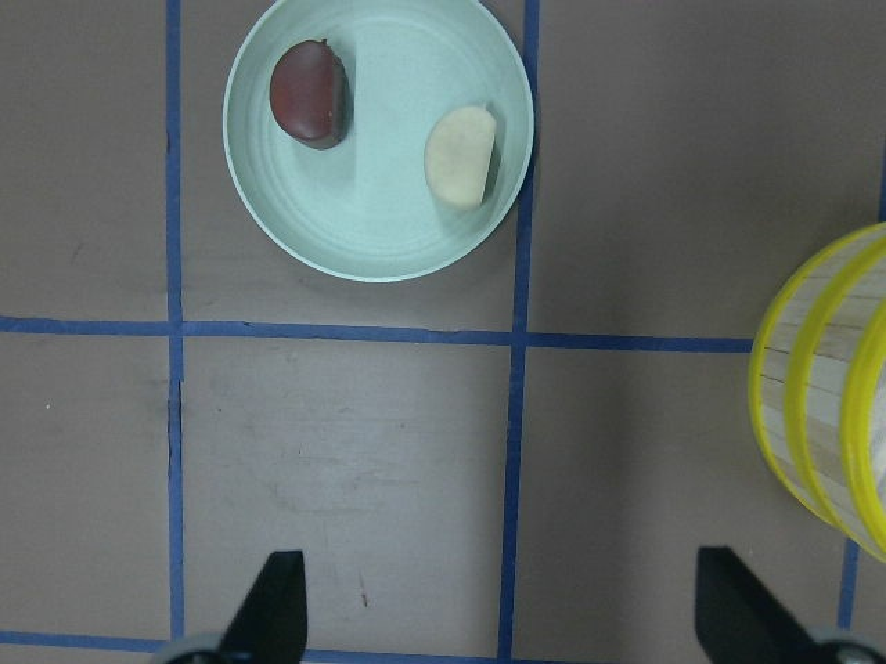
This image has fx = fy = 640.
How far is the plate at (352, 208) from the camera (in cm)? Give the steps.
Physical span ≈ 19.8 cm
Edge pixels: (224, 141), (532, 141)
Span in pixels = 532 - 224 = 308 px
Depth = focal length × physical span / span in pixels = 640 × 19.8 / 308 = 41.1 cm
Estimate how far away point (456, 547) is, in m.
0.46
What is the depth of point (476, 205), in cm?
40.4
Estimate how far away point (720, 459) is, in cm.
44.3
